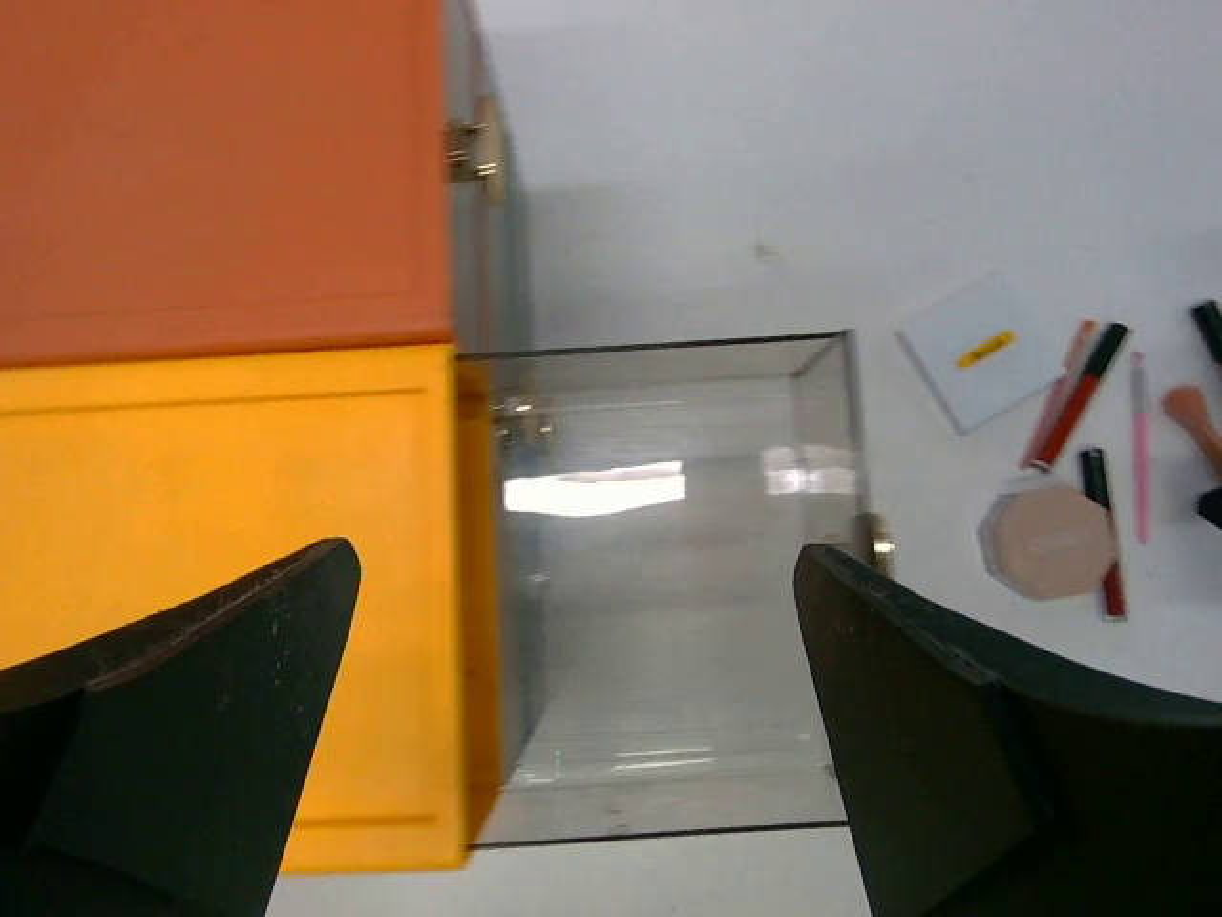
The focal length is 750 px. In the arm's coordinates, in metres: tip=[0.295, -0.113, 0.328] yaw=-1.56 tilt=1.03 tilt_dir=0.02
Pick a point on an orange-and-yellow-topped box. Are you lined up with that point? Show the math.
Orange-and-yellow-topped box: at (230, 383)
Going straight down, the gripper lands at: (601, 571)
Gap right in the picture ≈ -0.117 m
Gap up in the picture ≈ 0.058 m
Picture right, in the arm's axes = (cos(yaw), sin(yaw)) = (cos(-1.56), sin(-1.56)) = (0.011, -1.000)
Picture up, in the arm's axes = (-sin(yaw), cos(yaw)) = (1.000, 0.011)
Move = gap right × picture right + gap up × picture up = -0.117 × (0.011, -1.000) + 0.058 × (1.000, 0.011) = (0.057, 0.118) m
Goal = tip + move = (0.295, -0.113) + (0.057, 0.118) = (0.352, 0.005) m
Distance to move = √(0.057² + 0.118²) = 0.131 m
Lined up (within 0.02 m)? 0.131 ≥ 0.02, so no
